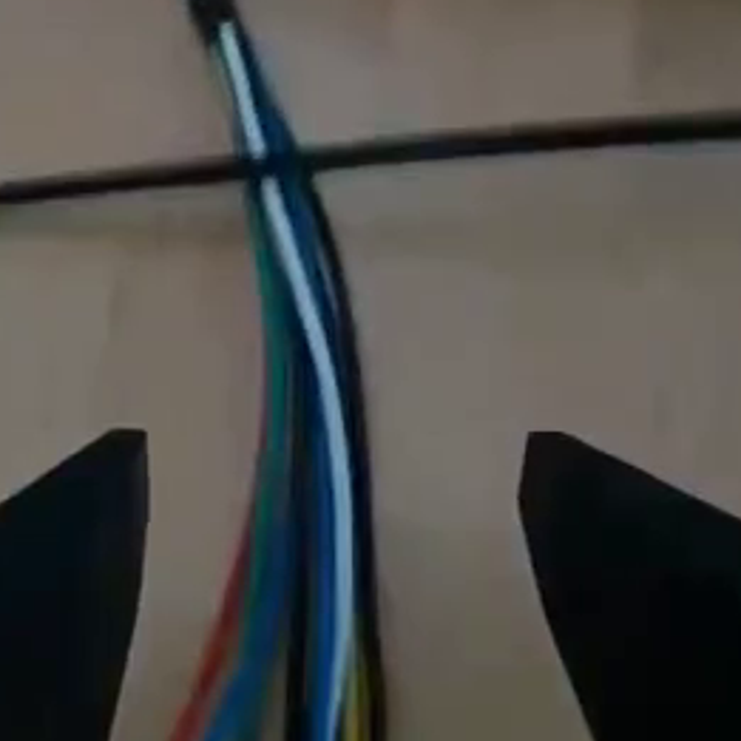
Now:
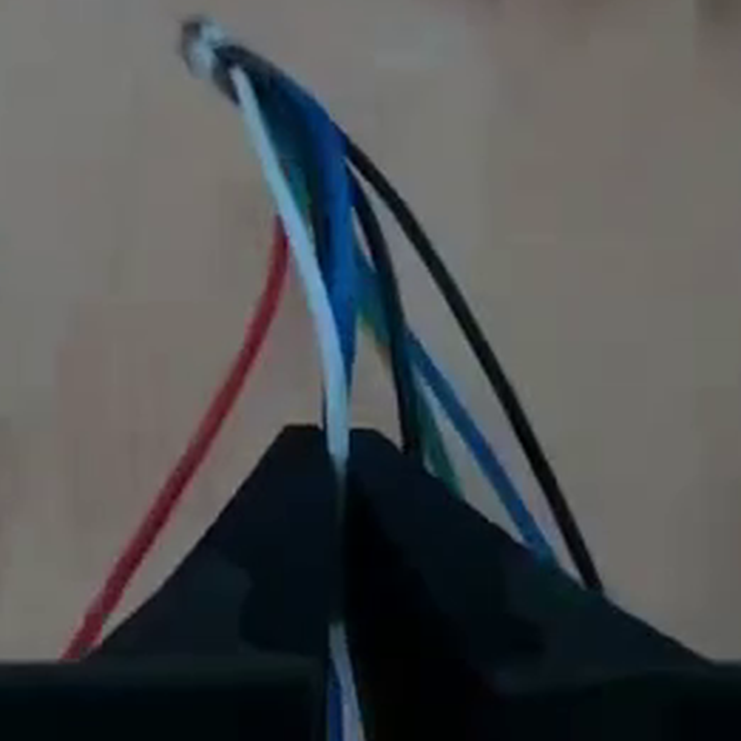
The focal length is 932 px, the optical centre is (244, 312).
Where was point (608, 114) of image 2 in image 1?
[527, 195]
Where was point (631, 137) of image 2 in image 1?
[555, 227]
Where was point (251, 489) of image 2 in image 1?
on the gripper
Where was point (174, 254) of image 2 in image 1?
out of view
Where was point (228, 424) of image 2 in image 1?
hidden
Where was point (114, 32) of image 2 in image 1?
out of view
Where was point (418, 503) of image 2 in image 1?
on the gripper
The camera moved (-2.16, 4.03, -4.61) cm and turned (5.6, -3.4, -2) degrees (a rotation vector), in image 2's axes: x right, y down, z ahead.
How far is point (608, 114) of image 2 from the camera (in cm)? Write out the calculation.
Same point in image 1: (527, 195)
Lens distortion: small
With the camera's turn undone = (527, 195) rotated by (-5.6, 3.4, 2) degrees = (589, 296)
Shift in y = 296 - 114 = 182 px
Pixels from centre = 296 - 312 = -16 px
Depth = (focal length * move down - pixels from centre * move ahead) / shift = (932 * 4.03 - (-16) * (-4.61)) / 182 = (3755.96 - 73.76) / 182 = 3682.2 / 182 = 20.2 cm
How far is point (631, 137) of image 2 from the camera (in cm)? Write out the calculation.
Same point in image 1: (555, 227)
Lens distortion: small
With the camera's turn undone = (555, 227) rotated by (-5.6, 3.4, 2) degrees = (618, 330)
Shift in y = 330 - 137 = 193 px
Pixels from centre = 330 - 312 = 18 px
Depth = (focal length * move down - pixels from centre * move ahead) / shift = (932 * 4.03 - 18 * (-4.61)) / 193 = (3755.96 - (-82.98)) / 193 = 3838.94 / 193 = 19.9 cm
